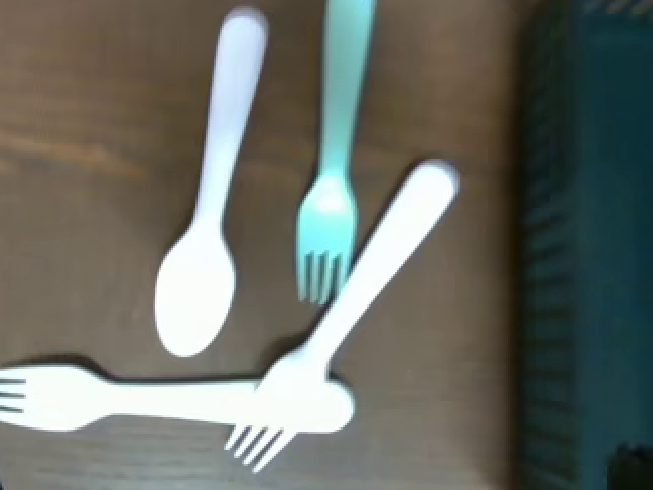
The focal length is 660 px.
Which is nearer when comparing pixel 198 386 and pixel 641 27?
pixel 198 386

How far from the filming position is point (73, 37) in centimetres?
30.0

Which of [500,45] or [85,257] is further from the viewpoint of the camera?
[500,45]

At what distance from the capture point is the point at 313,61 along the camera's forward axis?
0.313m

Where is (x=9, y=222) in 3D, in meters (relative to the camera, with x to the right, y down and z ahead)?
(-0.142, -0.010, 0.285)

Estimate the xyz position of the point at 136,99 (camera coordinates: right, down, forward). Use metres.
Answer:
(-0.089, -0.067, 0.299)

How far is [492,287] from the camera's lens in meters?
0.307

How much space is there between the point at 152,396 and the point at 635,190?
24.4 centimetres

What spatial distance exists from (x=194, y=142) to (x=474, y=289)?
0.479 feet

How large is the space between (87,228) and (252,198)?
0.247ft

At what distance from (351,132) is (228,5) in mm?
85

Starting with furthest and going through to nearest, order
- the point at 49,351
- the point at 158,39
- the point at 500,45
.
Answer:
the point at 500,45
the point at 158,39
the point at 49,351

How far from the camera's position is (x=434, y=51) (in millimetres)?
321

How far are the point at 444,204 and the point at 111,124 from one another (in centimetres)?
15.7

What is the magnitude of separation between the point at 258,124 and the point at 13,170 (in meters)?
0.113

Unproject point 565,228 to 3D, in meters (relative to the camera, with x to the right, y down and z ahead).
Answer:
(0.088, -0.006, 0.246)

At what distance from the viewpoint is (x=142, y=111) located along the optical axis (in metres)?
0.299

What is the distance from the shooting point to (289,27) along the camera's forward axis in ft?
1.028

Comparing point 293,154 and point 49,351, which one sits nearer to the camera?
point 49,351

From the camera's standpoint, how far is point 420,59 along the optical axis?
0.319 metres

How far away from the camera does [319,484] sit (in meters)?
0.285

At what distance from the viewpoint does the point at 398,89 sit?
316 millimetres

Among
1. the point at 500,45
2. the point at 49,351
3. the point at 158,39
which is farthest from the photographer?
the point at 500,45
